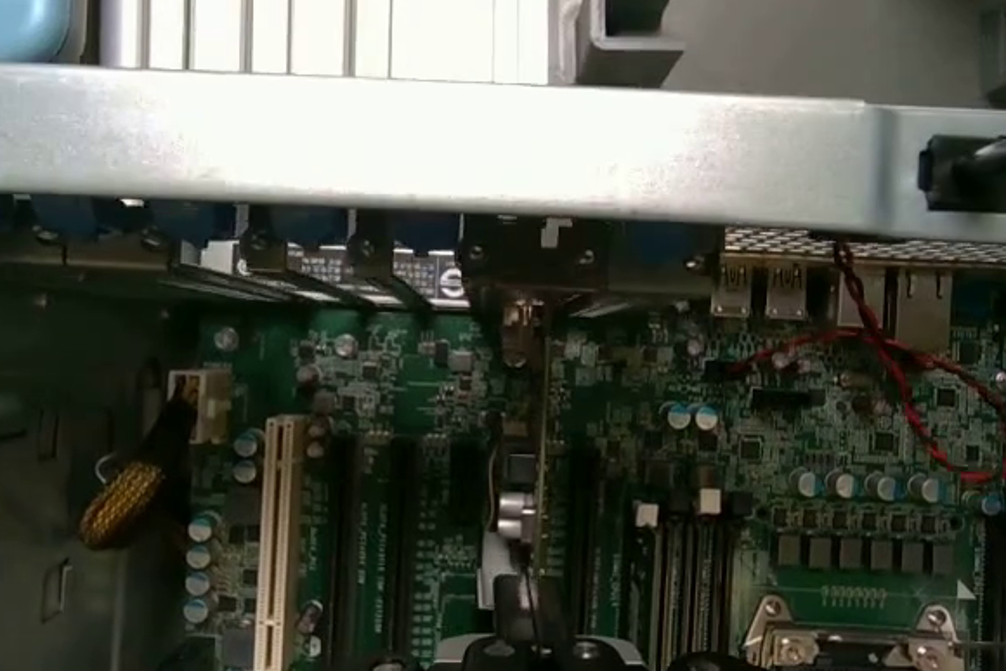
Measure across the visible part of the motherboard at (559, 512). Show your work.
Real span: about 27.4 cm
Endpoints: (192, 497), (984, 530)
Span in the image = sqrt((984 - 192)^2 + (530 - 497)^2) = 793 px
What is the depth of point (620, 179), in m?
0.09
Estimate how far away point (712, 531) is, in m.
0.23
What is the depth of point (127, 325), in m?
0.21
